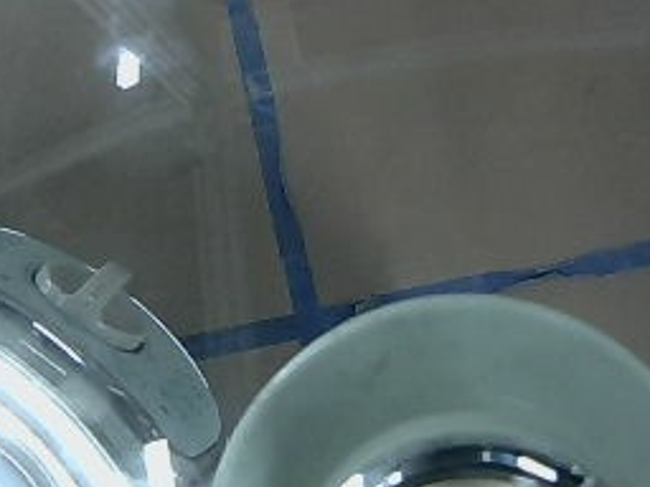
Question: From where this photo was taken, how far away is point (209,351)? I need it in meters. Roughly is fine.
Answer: The camera is 0.46 m from point (209,351).

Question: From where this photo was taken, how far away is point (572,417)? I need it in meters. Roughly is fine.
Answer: The camera is 0.17 m from point (572,417).

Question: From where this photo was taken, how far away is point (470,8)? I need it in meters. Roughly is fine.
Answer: The camera is 0.44 m from point (470,8).

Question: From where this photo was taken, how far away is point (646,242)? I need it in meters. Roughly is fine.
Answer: The camera is 0.44 m from point (646,242).

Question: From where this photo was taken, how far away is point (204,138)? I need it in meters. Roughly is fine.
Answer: The camera is 0.45 m from point (204,138).

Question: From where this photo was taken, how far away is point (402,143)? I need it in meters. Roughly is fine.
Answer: The camera is 0.45 m from point (402,143).

